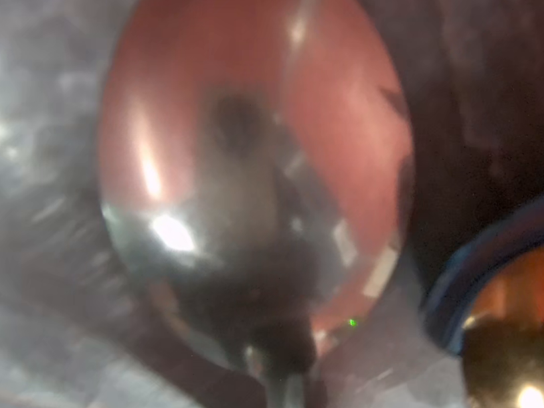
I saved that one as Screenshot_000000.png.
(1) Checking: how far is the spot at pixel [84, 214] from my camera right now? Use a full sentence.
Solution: The range from the camera to the spot at pixel [84, 214] is 0.064 m.
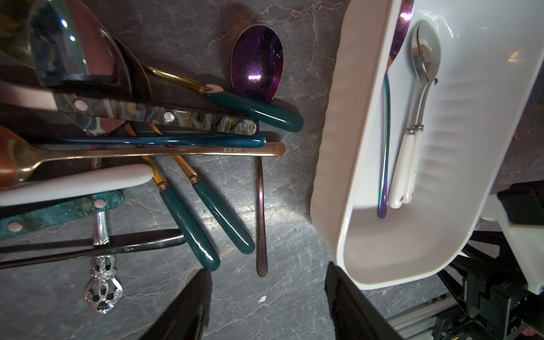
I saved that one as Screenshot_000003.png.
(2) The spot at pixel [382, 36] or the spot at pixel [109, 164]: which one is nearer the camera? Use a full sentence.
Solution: Of the spot at pixel [382, 36] and the spot at pixel [109, 164], the shallower in depth is the spot at pixel [382, 36].
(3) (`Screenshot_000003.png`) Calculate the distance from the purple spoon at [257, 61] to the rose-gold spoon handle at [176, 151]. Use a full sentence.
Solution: The distance of the purple spoon at [257, 61] from the rose-gold spoon handle at [176, 151] is about 0.081 m.
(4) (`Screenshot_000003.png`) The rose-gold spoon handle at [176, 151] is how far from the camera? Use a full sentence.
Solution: The picture puts the rose-gold spoon handle at [176, 151] at a depth of 0.135 m.
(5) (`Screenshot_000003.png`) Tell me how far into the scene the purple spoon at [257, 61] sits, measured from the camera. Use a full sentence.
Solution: The distance between the lens and the purple spoon at [257, 61] is 0.127 m.
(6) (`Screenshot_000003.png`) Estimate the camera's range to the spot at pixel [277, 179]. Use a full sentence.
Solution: The spot at pixel [277, 179] sits 0.181 m from the camera.
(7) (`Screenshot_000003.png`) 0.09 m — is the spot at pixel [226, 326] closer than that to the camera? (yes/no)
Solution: no
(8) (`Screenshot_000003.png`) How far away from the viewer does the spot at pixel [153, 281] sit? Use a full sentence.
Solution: Looking through the camera, the spot at pixel [153, 281] is about 0.168 m away.
